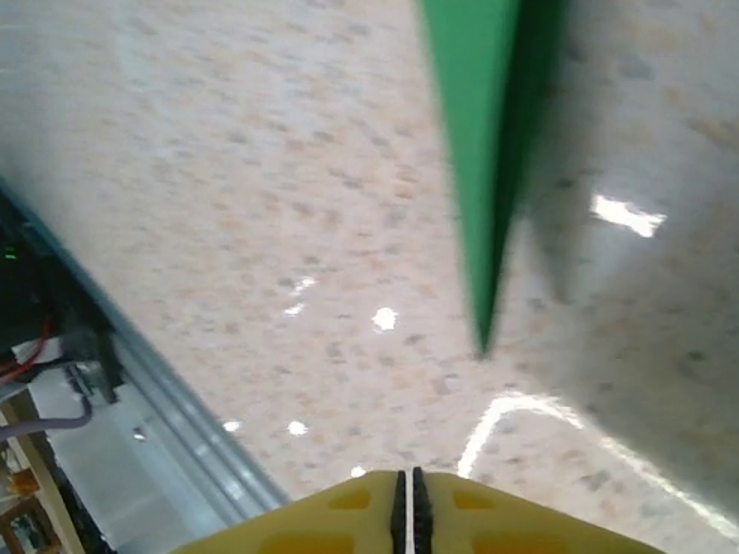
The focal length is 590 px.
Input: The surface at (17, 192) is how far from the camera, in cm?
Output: 39.7 cm
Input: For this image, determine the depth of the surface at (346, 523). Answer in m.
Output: 0.071 m
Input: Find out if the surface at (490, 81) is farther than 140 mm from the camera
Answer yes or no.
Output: no
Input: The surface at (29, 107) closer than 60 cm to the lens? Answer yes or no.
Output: yes
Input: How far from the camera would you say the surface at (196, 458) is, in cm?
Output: 30.4 cm
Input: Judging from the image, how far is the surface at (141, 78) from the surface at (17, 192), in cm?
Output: 26.7 cm
